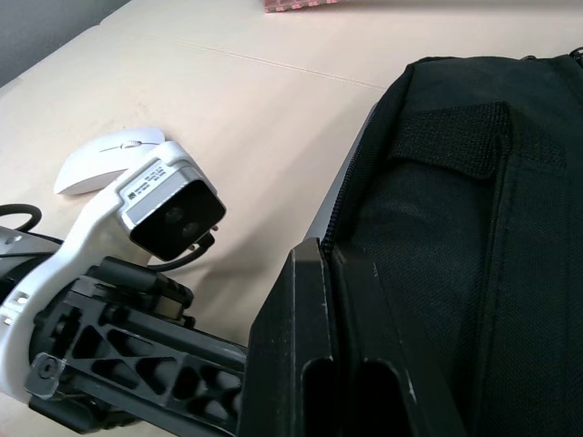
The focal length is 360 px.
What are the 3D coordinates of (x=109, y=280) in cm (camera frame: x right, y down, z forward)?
(-6.8, 2.5, 13.4)

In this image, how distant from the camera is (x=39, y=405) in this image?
0.11 metres

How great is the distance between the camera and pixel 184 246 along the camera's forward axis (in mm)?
168

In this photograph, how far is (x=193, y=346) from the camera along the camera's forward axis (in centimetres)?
11.3

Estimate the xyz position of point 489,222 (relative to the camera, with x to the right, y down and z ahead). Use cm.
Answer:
(6.2, 0.2, 11.0)

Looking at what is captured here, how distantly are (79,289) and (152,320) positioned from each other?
0.03m

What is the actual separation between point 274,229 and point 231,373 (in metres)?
0.14

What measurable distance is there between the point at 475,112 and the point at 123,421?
0.18 m

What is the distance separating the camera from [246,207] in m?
0.26

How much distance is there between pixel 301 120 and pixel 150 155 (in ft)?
0.56

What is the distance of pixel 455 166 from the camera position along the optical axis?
0.12 meters

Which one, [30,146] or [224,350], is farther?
[30,146]

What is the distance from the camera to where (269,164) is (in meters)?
0.28

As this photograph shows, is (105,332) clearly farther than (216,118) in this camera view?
No

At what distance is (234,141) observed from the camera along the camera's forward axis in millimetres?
304

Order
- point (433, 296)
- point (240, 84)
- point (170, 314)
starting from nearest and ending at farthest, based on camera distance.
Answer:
point (433, 296)
point (170, 314)
point (240, 84)

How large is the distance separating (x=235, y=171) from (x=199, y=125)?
83mm

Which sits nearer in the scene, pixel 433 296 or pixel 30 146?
pixel 433 296

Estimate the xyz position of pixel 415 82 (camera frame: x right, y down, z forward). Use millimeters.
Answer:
(60, -64, 170)

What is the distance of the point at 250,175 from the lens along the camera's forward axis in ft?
0.90

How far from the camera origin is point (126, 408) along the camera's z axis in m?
0.11

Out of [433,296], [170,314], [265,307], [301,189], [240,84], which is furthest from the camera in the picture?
[240,84]

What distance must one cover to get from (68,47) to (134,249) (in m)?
0.55
